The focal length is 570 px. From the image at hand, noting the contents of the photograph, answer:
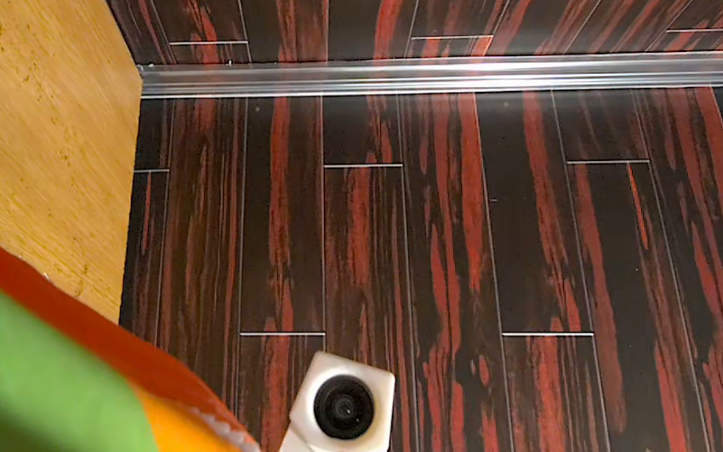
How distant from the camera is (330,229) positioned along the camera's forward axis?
78.6 cm

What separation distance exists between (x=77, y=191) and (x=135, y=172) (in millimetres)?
237

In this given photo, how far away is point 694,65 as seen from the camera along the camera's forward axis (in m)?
0.894

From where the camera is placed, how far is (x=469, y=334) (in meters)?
0.750

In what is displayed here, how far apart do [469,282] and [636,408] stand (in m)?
0.236

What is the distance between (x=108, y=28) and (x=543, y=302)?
0.624m

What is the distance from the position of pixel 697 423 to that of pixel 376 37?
597 millimetres

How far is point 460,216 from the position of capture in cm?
80.7

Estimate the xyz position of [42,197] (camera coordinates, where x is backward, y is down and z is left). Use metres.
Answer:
(-0.482, -0.023, 0.289)

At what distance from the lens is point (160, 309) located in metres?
0.727

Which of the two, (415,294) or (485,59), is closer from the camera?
(415,294)

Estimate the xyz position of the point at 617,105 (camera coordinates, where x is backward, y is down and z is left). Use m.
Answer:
(-0.888, -0.155, -0.351)

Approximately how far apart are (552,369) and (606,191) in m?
0.245

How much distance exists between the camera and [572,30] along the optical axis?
824mm

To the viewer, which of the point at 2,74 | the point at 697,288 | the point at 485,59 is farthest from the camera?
the point at 485,59

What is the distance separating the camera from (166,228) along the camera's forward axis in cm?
76.7

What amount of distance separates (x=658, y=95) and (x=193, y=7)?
2.159ft

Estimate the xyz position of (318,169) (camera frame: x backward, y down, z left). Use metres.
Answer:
(-0.817, -0.072, 0.065)

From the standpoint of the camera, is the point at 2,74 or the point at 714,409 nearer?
the point at 2,74

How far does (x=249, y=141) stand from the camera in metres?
0.824

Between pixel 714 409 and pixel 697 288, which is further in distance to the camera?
pixel 697 288

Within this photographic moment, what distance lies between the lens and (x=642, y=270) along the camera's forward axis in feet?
2.618

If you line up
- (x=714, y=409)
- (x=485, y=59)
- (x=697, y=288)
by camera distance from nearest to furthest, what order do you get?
(x=714, y=409) < (x=697, y=288) < (x=485, y=59)
